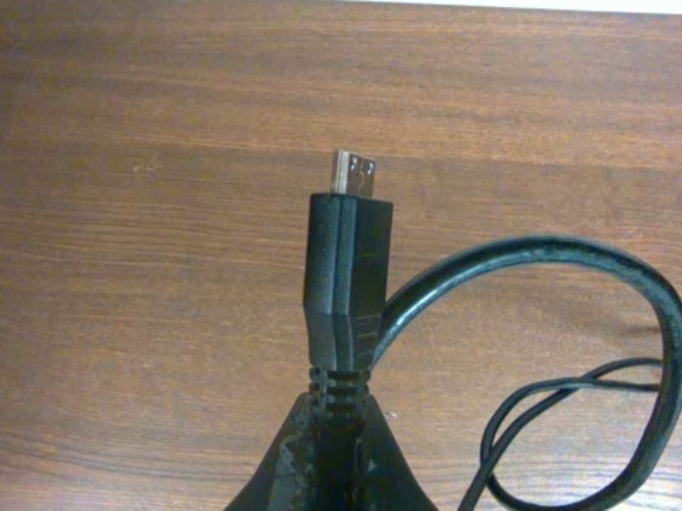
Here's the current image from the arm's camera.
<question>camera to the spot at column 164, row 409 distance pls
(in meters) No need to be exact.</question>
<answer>0.36 m from the camera.</answer>
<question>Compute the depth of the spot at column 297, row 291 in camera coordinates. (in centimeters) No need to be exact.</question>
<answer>Roughly 38 cm.</answer>
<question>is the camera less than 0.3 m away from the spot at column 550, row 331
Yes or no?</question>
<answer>no</answer>
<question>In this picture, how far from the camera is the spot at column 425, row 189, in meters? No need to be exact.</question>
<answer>Its depth is about 0.39 m.</answer>
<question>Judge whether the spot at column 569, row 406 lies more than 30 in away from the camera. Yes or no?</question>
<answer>no</answer>
